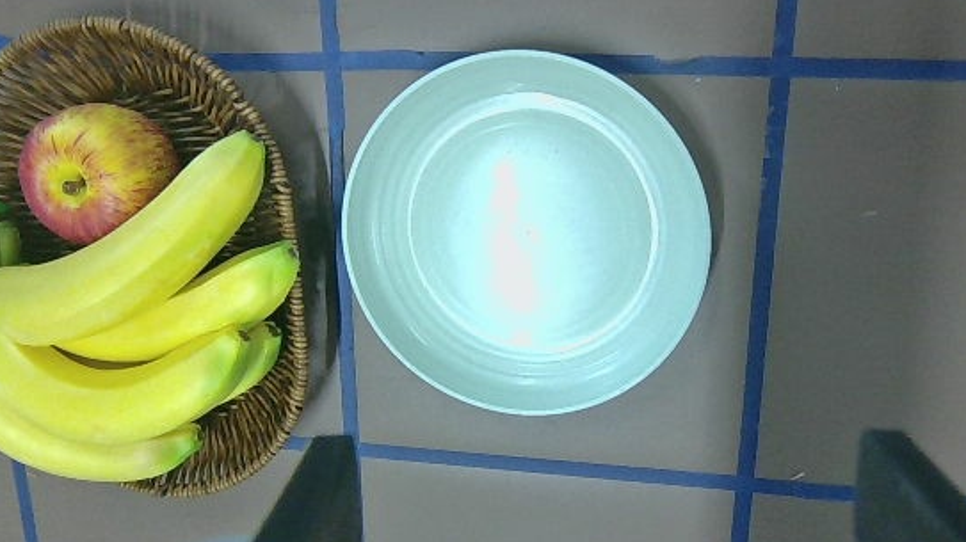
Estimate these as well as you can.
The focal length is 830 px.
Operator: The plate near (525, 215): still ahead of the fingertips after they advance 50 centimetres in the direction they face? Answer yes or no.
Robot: No.
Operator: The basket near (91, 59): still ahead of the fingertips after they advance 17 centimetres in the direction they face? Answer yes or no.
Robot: Yes.
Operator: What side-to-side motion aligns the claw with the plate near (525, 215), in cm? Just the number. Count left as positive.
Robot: +2.9
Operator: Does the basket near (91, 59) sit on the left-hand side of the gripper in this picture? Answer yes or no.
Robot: Yes.
